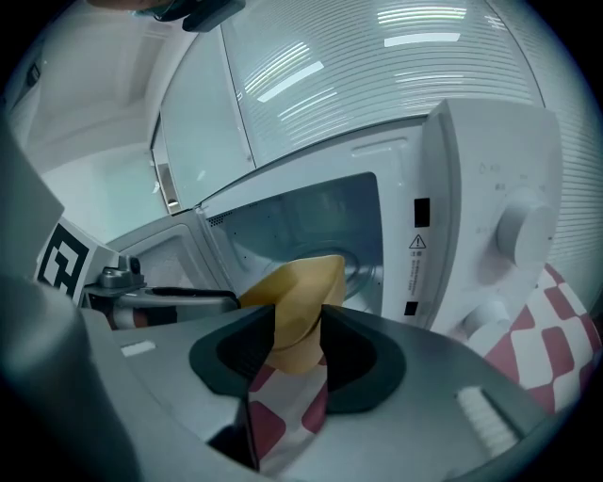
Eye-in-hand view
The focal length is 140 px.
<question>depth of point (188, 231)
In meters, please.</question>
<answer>0.225</answer>
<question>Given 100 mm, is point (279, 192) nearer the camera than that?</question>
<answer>no</answer>
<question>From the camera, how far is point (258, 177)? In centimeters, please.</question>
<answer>14.8</answer>
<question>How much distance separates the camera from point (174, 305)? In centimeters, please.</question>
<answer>8.2</answer>
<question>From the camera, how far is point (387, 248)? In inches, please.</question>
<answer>4.5</answer>
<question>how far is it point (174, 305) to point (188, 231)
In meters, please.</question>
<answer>0.193</answer>
